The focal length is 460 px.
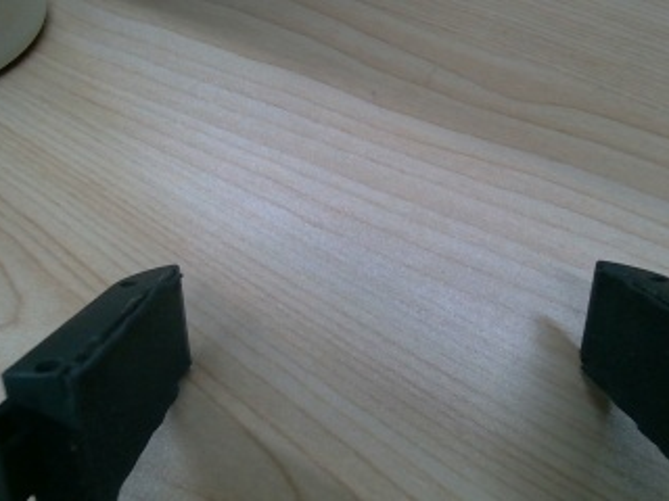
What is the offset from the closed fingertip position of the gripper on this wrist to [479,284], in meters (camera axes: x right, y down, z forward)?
(0.023, 0.002, -0.005)

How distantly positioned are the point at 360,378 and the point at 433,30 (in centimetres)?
11.7

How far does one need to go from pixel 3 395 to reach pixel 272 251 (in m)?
0.064

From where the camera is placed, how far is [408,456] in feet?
0.294

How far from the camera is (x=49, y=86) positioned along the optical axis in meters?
0.139

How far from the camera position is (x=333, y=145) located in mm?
127

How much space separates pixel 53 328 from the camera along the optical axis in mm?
103

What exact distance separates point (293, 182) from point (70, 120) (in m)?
0.070

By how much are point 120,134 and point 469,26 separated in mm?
116

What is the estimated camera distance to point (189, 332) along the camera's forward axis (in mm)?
101

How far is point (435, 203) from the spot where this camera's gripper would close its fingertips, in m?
0.024

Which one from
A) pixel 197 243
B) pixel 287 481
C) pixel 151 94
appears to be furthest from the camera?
pixel 151 94

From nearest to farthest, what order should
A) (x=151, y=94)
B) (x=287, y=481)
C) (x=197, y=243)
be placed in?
(x=287, y=481) < (x=197, y=243) < (x=151, y=94)

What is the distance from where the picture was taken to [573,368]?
9.7cm

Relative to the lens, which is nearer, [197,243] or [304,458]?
[304,458]

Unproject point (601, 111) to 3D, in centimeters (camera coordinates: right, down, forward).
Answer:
(7.9, -4.1, 13.2)

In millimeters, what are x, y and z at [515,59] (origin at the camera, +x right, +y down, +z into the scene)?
(58, -61, 143)

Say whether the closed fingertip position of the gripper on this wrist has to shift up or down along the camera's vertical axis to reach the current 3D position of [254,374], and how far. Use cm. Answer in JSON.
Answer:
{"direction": "down", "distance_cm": 2.0}

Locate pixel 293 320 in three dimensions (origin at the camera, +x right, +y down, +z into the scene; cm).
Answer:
(-0.9, 1.6, 10.3)

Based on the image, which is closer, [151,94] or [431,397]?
[431,397]

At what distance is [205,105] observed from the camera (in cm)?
13.5

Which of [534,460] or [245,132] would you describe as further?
[245,132]

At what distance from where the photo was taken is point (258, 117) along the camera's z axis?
13.2 centimetres

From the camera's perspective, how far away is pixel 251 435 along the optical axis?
0.092m

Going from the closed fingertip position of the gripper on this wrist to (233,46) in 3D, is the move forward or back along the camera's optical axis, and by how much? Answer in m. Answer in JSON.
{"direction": "forward", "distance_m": 0.035}

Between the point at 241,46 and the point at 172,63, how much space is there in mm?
22

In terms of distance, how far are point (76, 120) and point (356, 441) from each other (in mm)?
118
